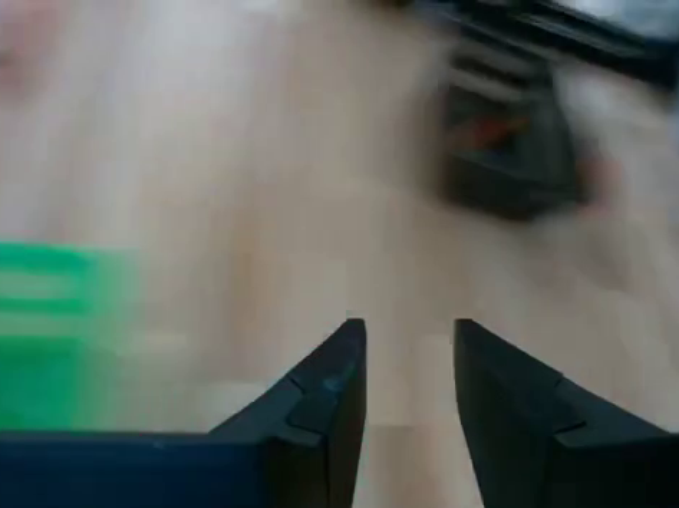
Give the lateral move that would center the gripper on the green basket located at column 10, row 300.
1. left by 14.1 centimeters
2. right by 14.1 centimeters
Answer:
1
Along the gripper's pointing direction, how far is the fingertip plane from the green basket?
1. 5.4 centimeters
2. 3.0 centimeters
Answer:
1
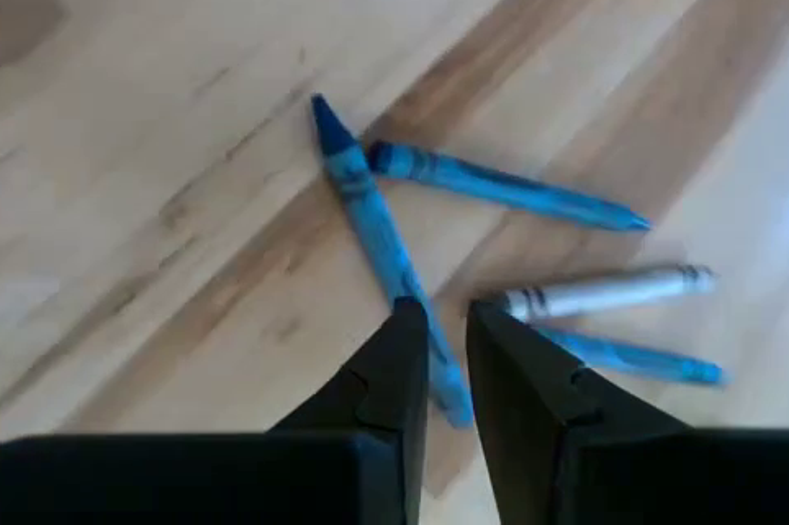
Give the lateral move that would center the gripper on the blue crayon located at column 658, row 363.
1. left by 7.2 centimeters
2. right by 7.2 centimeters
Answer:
2
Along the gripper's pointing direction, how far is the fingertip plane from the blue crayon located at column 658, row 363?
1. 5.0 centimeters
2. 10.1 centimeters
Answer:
1
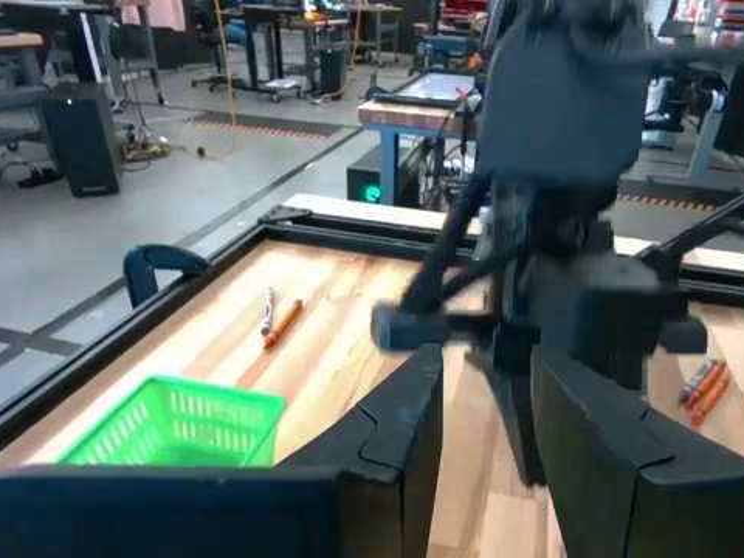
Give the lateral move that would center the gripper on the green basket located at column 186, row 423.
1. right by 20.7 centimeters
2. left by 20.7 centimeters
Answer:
2
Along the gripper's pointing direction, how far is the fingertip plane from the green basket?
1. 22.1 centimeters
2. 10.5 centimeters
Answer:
1
